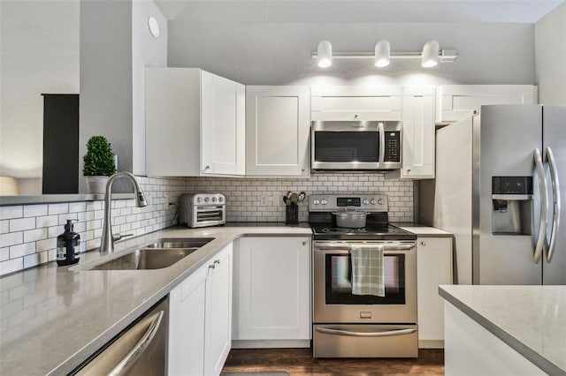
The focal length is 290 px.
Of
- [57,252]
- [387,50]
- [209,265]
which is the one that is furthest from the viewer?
[387,50]

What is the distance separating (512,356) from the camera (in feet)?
2.14

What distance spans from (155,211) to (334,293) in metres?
1.51

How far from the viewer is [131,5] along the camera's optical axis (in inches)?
78.2

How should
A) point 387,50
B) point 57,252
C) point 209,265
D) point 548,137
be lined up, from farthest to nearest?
point 387,50 → point 548,137 → point 209,265 → point 57,252

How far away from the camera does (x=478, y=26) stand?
8.94ft

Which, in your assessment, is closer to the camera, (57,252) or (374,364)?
(57,252)

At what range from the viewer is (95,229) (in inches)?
61.8

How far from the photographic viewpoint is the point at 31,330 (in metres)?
0.66

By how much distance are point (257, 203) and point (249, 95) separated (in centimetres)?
101

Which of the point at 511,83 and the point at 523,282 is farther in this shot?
the point at 511,83

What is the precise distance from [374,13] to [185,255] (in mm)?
2762

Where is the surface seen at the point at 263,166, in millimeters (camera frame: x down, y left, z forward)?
(-190, 175, 2545)

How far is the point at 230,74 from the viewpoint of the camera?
8.97 ft

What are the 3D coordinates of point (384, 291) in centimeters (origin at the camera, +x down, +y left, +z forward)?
(76, -74, 213)

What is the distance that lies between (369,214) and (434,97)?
1191 millimetres

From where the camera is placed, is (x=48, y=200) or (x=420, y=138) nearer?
(x=48, y=200)

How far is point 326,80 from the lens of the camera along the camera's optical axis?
2725 mm

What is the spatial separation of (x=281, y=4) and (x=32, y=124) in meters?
2.43

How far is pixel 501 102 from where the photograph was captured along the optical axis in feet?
8.38

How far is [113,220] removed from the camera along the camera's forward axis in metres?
1.73

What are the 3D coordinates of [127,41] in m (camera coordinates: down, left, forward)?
(-1.00, 1.06, 1.98)

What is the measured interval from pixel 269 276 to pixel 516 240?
172 centimetres
